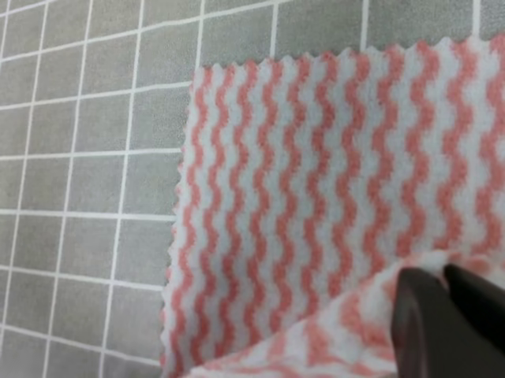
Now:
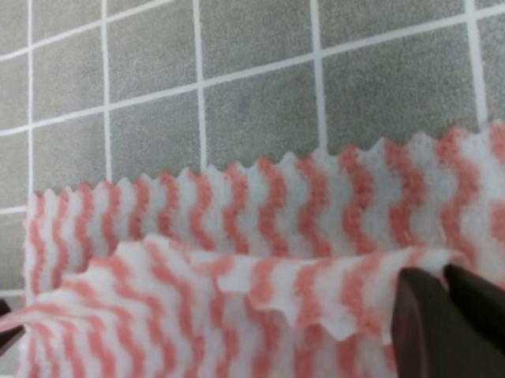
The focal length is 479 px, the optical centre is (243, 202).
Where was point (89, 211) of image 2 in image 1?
[252, 84]
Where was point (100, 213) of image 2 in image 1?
[262, 85]
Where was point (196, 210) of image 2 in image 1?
[353, 81]
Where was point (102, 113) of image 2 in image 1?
[271, 6]
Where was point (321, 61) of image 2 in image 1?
out of view
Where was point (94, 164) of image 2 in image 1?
[258, 47]
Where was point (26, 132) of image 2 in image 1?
[196, 22]
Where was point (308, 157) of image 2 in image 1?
[461, 39]
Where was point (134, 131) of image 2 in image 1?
[300, 20]
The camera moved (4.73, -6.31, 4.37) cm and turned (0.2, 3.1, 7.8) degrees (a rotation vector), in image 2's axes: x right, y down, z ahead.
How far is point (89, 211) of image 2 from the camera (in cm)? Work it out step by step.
Match in image 1: (252, 84)
Lens distortion: small
Corrected for the turn = (252, 84) rotated by (-0.2, -3.1, -7.8) degrees = (210, 87)
Parallax in y = 87 - 211 = -124 px
Pixels from centre = 87 - 202 = -115 px
Depth = (focal length × move down - pixels from centre × move ahead) / parallax = (479 × (-6.31) - (-115) × 4.37) / (-124) = (-3022.49 - (-502.55)) / (-124) = -2519.94 / (-124) = 20.3 cm
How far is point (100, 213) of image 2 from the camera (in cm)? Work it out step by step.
Match in image 1: (262, 85)
Lens distortion: small
Corrected for the turn = (262, 85) rotated by (-0.2, -3.1, -7.8) degrees = (220, 87)
Parallax in y = 87 - 213 = -126 px
Pixels from centre = 87 - 202 = -115 px
Depth = (focal length × move down - pixels from centre × move ahead) / parallax = (479 × (-6.31) - (-115) × 4.37) / (-126) = (-3022.49 - (-502.55)) / (-126) = -2519.94 / (-126) = 20.0 cm
